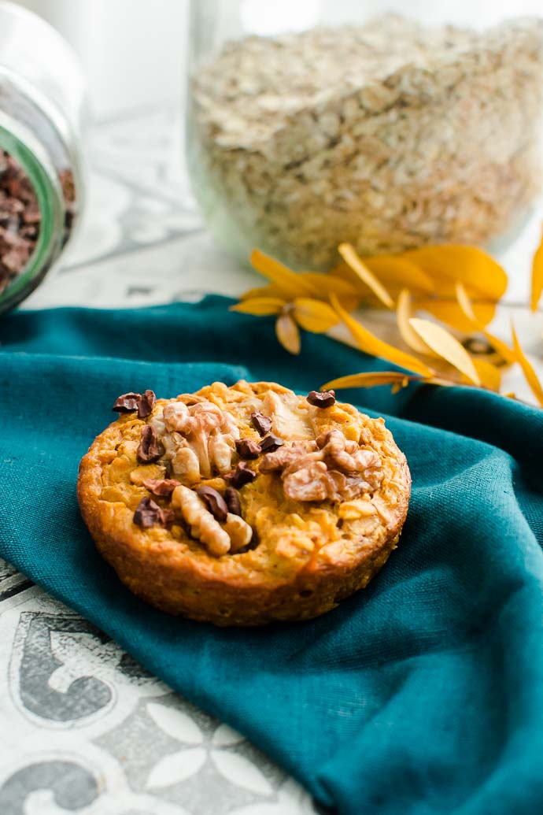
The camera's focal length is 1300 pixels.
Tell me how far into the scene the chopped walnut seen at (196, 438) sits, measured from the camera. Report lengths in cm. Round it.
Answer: 32
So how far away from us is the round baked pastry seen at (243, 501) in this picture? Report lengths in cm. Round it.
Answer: 31
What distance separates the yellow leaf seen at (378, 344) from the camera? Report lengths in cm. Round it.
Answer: 39
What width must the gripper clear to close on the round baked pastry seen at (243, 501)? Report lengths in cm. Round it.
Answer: 8
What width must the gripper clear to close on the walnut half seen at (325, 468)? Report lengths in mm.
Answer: 16
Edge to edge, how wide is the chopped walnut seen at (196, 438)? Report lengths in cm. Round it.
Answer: 2
